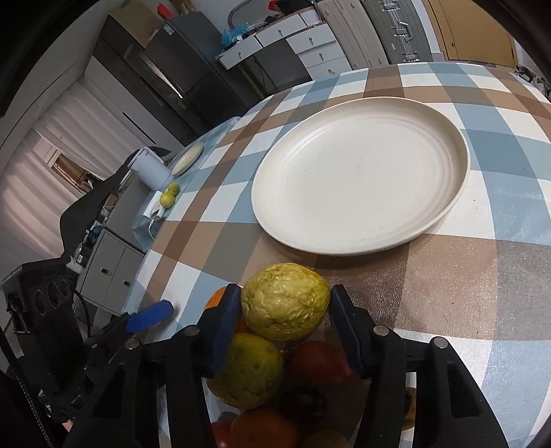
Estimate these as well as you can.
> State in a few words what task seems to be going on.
Picking up a fruit
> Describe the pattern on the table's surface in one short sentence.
It has a checked pattern of blue, brown and off-white.
> Judging from the image, how far is the green-yellow citrus at x=250, y=372 from the empty cream plate at x=358, y=176? In inches, please.
6.8
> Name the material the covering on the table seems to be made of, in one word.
Fabric
